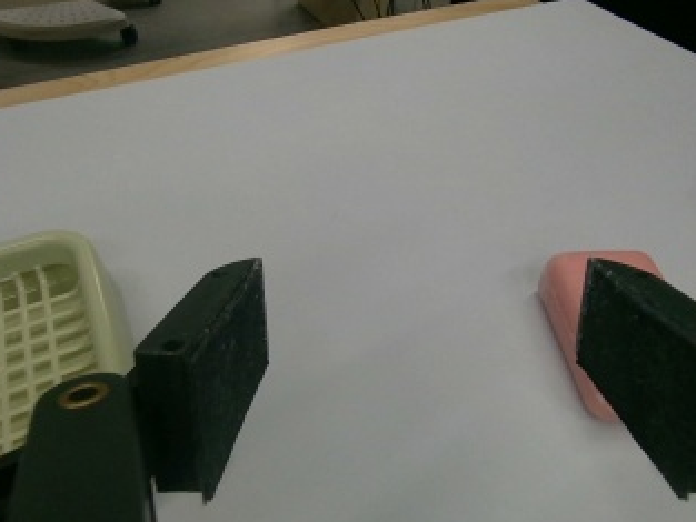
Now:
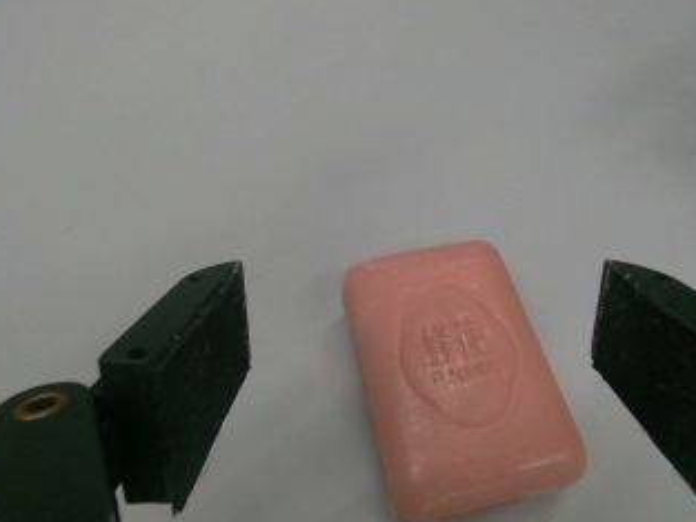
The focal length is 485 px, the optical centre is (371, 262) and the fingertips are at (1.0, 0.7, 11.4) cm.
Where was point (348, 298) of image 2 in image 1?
[549, 277]
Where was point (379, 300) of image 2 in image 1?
[576, 277]
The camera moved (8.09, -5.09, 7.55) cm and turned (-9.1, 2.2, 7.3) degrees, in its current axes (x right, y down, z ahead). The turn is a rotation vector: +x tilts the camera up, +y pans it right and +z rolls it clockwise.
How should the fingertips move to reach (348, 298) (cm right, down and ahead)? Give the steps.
In image 1: (549, 277)
Lens distortion: small
Without the rotation = (549, 277) rotated by (9.1, -2.2, -7.3) degrees = (526, 178)
Shift in x = 526 − 348 = 178 px
Pixels from centre = 526 − 371 = 155 px
Depth = (focal length × move right − pixels from centre × move ahead) ÷ shift = (485 × 8.09 − 155 × 7.55) ÷ 178 = (3923.65 − 1170.25) ÷ 178 = 2753.4 ÷ 178 = 15.5 cm
Right of the camera = (x − centre x) × depth ÷ focal length = (348 − 371) × 15.5 ÷ 485 = -0.7 cm
Down from the camera = (y − centre y) × depth ÷ focal length = (298 − 262) × 15.5 ÷ 485 = 1.2 cm
From the fingertips = (right, down, depth) − fingertips = (-0.7, 1.2, 15.5) − (1.0, 0.7, 11.4) = (-1.7, 0.5, 4.1) cm
Between the fingers? no
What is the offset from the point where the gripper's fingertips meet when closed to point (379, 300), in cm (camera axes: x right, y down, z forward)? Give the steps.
In image 1: (576, 277)
Lens distortion: small
Without the rotation = (576, 277) rotated by (9.1, -2.2, -7.3) degrees = (552, 175)
Shift in x = 552 − 379 = 173 px
Pixels from centre = 552 − 371 = 181 px
Depth = (focal length × move right − pixels from centre × move ahead) ÷ shift = (485 × 8.09 − 181 × 7.55) ÷ 173 = (3923.65 − 1366.55) ÷ 173 = 2557.1 ÷ 173 = 14.8 cm
Right of the camera = (x − centre x) × depth ÷ focal length = (379 − 371) × 14.8 ÷ 485 = 0.2 cm
Down from the camera = (y − centre y) × depth ÷ focal length = (300 − 262) × 14.8 ÷ 485 = 1.2 cm
From the fingertips = (right, down, depth) − fingertips = (0.2, 1.2, 14.8) − (1.0, 0.7, 11.4) = (-0.8, 0.5, 3.4) cm
Between the fingers? no
